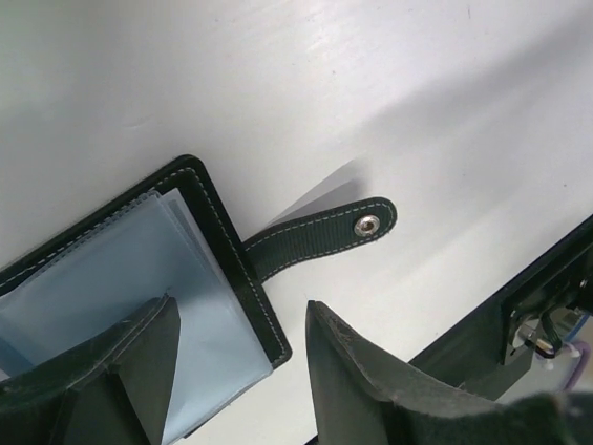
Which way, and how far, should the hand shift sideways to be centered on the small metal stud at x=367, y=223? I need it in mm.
51 mm right, roughly.
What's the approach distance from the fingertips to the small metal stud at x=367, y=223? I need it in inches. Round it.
Estimated 2 in.
